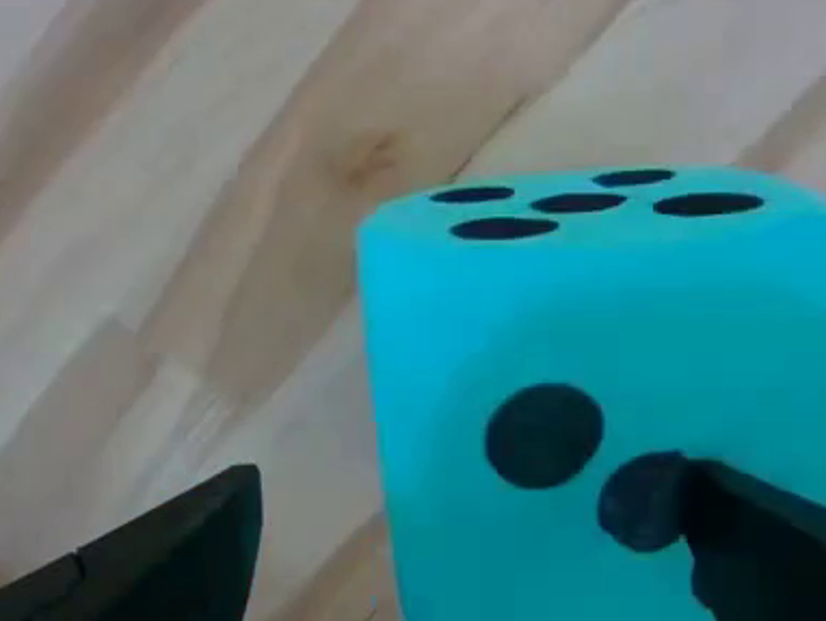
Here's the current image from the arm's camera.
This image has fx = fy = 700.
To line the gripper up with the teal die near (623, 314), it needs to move 1.7 cm right.
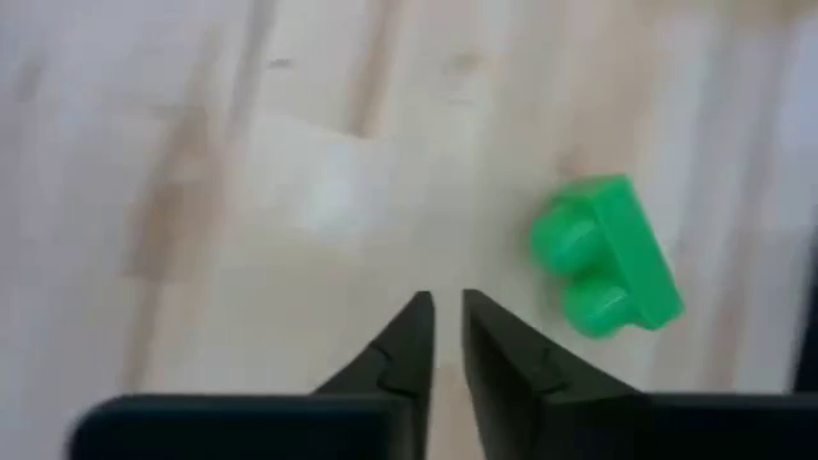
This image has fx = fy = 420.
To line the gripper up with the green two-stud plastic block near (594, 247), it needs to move 6.2 cm right.
